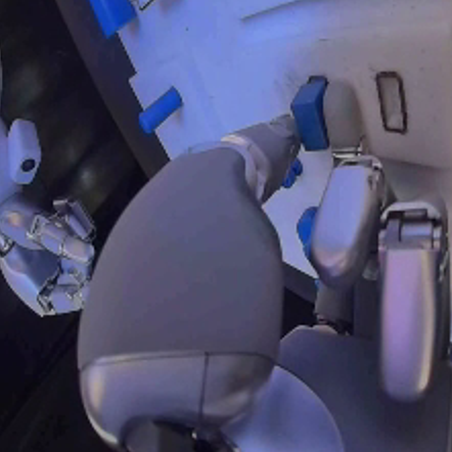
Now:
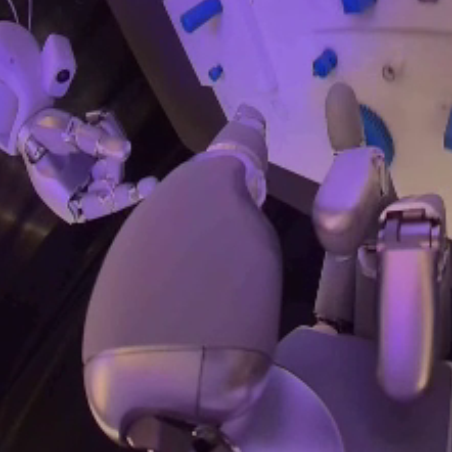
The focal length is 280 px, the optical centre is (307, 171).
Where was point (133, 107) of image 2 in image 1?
[116, 159]
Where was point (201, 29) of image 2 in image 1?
[165, 123]
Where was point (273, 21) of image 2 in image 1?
[234, 121]
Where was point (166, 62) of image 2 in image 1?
[140, 131]
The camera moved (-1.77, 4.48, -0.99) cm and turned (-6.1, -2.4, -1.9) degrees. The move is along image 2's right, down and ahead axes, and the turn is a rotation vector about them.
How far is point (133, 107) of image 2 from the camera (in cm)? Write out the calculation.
Match in image 1: (116, 159)
Lens distortion: too large to triangulate
Depth ≈ 109.3 cm
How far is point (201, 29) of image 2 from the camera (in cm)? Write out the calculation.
Match in image 1: (165, 123)
Lens distortion: too large to triangulate
Depth ≈ 27.4 cm
